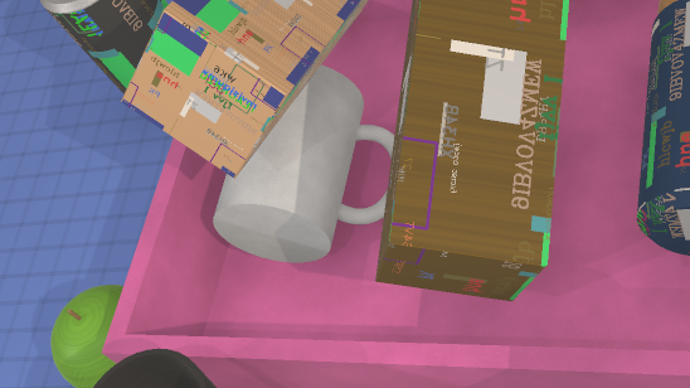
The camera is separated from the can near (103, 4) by 68.8 cm.
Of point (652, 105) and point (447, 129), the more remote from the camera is point (652, 105).
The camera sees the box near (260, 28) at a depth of 53.1 cm.
